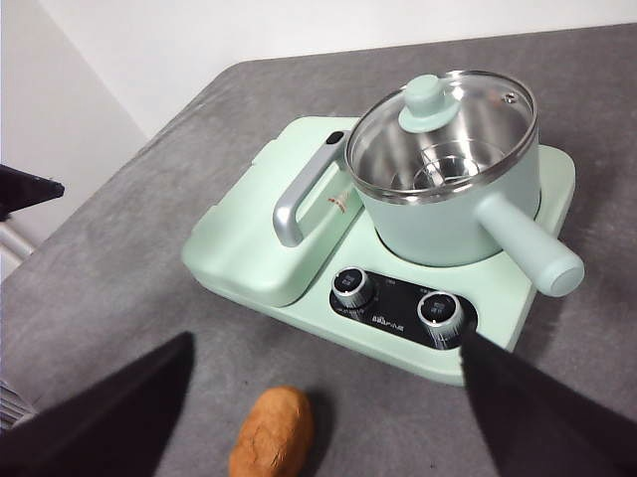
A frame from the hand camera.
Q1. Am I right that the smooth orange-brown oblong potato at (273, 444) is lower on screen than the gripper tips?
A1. Yes.

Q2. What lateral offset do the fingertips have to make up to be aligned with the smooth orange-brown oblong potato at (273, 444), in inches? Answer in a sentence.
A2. Centering the tool tip on the smooth orange-brown oblong potato at (273, 444) calls for a sideways translation of 1.7 in to the left.

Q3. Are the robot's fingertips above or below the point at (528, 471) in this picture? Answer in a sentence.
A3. In the picture, the robot's fingertips are above the point at (528, 471).

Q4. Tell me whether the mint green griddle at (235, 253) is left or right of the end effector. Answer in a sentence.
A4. To line up with the mint green griddle at (235, 253), the gripper must shift left.

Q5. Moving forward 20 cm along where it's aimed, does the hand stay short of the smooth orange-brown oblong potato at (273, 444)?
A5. no

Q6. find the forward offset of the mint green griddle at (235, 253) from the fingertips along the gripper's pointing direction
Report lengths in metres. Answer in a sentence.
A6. For the fingertips to be even with the mint green griddle at (235, 253), the arm must advance 0.315 m.

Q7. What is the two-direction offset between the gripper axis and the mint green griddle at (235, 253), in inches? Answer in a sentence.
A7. The sideways and vertical offset from the gripper's axis to the mint green griddle at (235, 253) is 3.7 in to the left and 4.3 in down.

